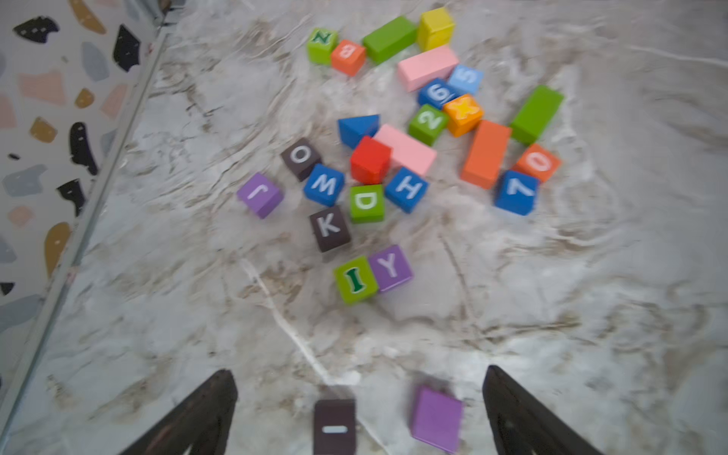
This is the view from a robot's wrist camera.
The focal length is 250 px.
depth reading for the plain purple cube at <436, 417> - 172 millimetres
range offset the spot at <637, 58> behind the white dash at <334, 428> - 118 millimetres
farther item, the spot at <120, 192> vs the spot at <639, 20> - The spot at <639, 20>
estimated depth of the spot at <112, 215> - 243 millimetres
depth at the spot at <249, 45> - 309 millimetres
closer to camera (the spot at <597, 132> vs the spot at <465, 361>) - The spot at <465, 361>
